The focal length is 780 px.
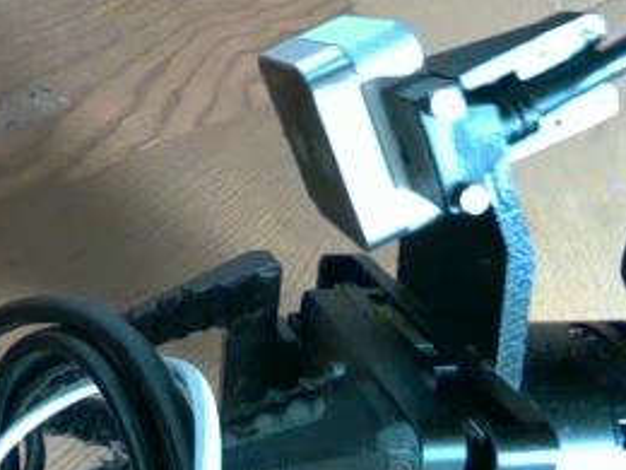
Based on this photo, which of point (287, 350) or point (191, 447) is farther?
point (287, 350)

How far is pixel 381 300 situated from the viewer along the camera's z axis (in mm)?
194

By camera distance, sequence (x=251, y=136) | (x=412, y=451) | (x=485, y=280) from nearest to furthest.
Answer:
(x=412, y=451), (x=485, y=280), (x=251, y=136)

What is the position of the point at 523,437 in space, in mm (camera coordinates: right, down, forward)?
(37, 36, 141)

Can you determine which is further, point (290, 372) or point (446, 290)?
point (290, 372)

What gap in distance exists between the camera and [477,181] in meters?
0.152

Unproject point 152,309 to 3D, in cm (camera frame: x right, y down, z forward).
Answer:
(-4.1, 1.9, 19.7)

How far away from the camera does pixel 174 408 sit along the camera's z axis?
0.091 metres

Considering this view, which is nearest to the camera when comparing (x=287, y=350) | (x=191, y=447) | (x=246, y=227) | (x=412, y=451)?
(x=191, y=447)

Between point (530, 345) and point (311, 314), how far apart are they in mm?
50

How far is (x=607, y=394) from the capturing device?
179mm

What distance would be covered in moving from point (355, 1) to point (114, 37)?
0.377 m

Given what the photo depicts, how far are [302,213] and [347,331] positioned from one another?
1.497ft

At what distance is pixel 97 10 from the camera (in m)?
0.514

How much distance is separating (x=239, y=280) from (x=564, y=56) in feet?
0.296

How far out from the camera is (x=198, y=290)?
19.8 centimetres

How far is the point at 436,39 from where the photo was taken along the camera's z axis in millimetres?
812

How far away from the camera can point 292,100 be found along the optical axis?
0.154 metres

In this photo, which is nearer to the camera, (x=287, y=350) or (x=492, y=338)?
(x=492, y=338)

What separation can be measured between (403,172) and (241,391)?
8.1 cm

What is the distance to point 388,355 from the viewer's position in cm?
16.4

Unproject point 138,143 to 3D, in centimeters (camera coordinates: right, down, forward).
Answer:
(-11.2, -5.8, 49.5)

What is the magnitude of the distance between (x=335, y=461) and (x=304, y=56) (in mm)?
73
